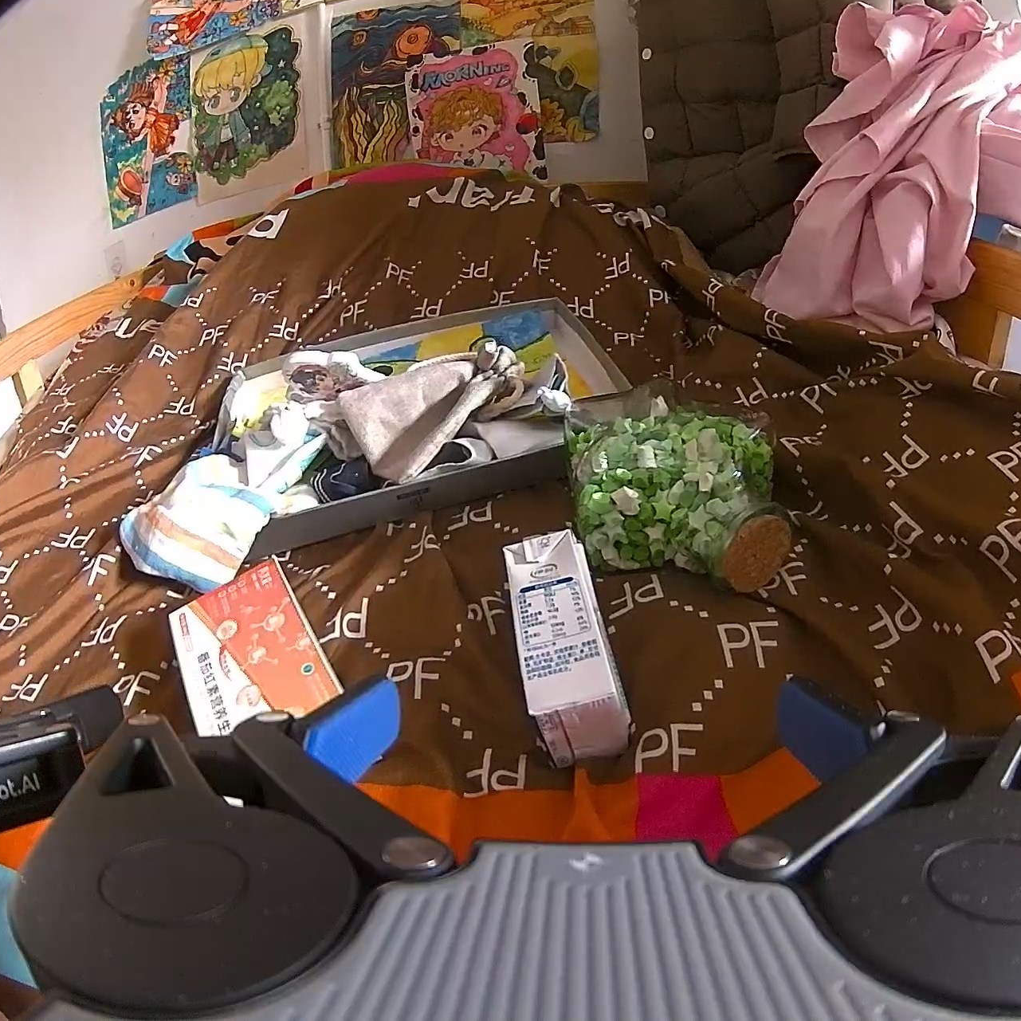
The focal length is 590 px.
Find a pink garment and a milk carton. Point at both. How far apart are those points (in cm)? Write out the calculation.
Pink garment: pixel (946, 115), depth ≈ 34.9 cm
Milk carton: pixel (574, 691), depth ≈ 23.9 cm
Offset across the image ≈ 54.4 cm
Depth offset = 34.9 − 23.9 = 11.0 cm
Total distance = √(offset across the image² + depth offset²) = √(54.4² + 11.0²) = 55.5 cm
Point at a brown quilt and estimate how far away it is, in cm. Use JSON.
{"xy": [999, 547], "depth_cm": 23.3}
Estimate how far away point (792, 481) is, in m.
0.368
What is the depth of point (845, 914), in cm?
4.4
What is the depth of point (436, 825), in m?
0.230
